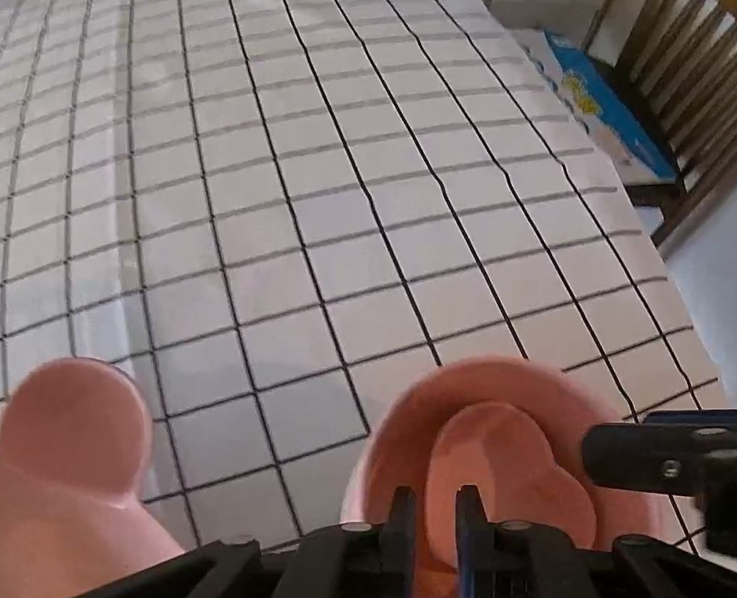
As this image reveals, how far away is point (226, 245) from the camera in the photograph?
31.4 centimetres

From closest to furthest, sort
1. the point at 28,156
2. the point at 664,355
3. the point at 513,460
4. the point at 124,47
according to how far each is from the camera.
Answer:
the point at 513,460
the point at 664,355
the point at 28,156
the point at 124,47

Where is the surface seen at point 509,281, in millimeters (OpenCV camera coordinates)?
(82, -11, 316)

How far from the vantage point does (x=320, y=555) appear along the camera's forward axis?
8.7 centimetres

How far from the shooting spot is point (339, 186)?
1.121 feet

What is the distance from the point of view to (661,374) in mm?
292

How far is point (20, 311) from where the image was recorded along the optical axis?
11.13 inches

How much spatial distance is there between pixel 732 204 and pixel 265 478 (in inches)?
40.24

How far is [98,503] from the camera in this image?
19.6 cm

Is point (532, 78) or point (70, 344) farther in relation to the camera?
point (532, 78)

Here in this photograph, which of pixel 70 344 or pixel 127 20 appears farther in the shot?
pixel 127 20

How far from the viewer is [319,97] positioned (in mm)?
386

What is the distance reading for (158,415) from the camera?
259mm

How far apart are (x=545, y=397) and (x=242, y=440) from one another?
146 mm

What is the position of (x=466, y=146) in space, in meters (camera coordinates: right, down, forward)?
(0.066, -0.108, 0.371)

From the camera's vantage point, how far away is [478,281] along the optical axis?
1.030 feet

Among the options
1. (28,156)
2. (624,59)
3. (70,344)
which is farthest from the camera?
(624,59)

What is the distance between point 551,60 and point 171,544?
1026 millimetres

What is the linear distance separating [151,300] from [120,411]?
0.098 m

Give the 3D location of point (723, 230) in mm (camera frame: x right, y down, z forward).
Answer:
(695, -158, 922)

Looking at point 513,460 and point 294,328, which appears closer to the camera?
point 513,460

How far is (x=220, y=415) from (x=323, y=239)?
0.119m

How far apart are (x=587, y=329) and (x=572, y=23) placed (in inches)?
41.52
